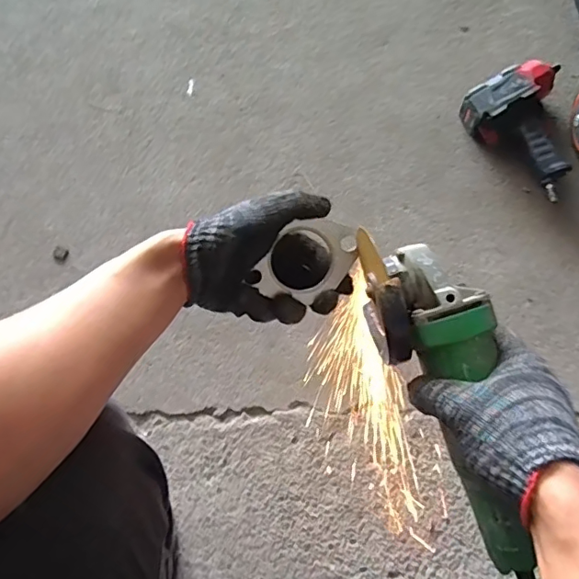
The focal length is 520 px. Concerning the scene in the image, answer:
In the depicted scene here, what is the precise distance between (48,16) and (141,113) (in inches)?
12.88

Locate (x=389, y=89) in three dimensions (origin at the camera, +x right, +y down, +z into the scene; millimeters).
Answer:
(178, -358, 906)

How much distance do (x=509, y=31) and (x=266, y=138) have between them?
0.478m

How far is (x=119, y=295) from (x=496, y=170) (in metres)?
0.686

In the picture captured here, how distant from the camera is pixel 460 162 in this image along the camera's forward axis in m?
0.837

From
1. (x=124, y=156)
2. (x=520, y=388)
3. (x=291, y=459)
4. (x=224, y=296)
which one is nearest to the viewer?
(x=520, y=388)

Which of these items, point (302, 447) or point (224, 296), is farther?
point (302, 447)

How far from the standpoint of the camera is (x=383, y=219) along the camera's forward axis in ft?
2.720

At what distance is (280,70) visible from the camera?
0.930 metres

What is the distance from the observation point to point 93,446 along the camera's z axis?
34.0 centimetres

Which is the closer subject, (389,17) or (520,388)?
(520,388)

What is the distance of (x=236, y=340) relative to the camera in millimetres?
788

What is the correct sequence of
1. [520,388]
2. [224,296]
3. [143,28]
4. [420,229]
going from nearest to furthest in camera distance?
[520,388] → [224,296] → [420,229] → [143,28]

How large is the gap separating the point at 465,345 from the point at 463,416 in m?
0.054

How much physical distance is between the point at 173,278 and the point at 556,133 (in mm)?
707

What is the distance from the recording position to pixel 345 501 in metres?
0.703

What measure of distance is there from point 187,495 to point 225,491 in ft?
0.174

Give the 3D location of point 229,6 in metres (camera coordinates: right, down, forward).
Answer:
(-0.117, -0.548, 0.982)

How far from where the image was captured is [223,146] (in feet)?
2.931

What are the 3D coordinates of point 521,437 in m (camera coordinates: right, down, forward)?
(0.151, 0.096, 0.339)

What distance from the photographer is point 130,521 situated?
1.189 ft

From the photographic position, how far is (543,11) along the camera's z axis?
2.988 ft
